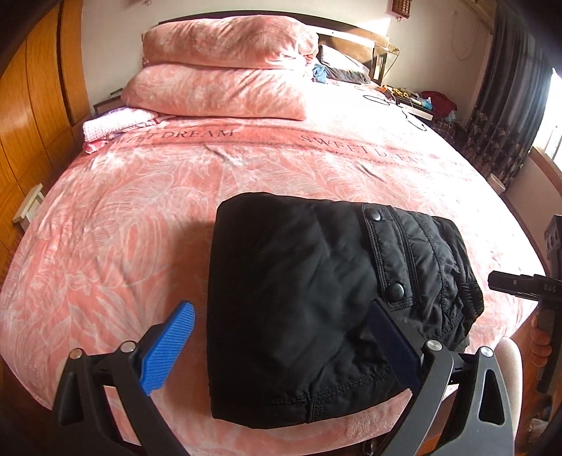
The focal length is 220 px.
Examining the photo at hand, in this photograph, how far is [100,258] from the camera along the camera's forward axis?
0.816ft

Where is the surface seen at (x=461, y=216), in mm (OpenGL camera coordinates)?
(462, 59, -414)

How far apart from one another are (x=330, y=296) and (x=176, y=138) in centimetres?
54.3

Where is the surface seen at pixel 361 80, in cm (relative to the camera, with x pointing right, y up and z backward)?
(61.6, 121.0, -124.7)

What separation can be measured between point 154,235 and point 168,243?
0.032 metres

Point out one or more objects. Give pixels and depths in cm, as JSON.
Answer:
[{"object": "pink leaf-print bedspread", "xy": [141, 218], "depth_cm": 30.6}, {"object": "folded pink-white cloth", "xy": [116, 126], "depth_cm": 47.5}, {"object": "black pants", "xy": [309, 291], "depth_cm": 18.0}]

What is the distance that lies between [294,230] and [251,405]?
16.2 centimetres

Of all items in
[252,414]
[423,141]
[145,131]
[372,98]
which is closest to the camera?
[252,414]

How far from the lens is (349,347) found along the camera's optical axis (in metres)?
0.156

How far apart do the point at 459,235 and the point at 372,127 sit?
0.614 metres

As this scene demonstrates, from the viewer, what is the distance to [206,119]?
56.7 cm

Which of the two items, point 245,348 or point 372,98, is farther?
point 372,98

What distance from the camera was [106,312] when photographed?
8.10 inches

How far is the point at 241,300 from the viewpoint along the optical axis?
7.13 inches

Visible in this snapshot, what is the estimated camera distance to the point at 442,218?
26.2 centimetres

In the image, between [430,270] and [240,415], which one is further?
[430,270]

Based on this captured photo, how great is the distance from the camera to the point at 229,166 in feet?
1.351

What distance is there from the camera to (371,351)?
0.502ft
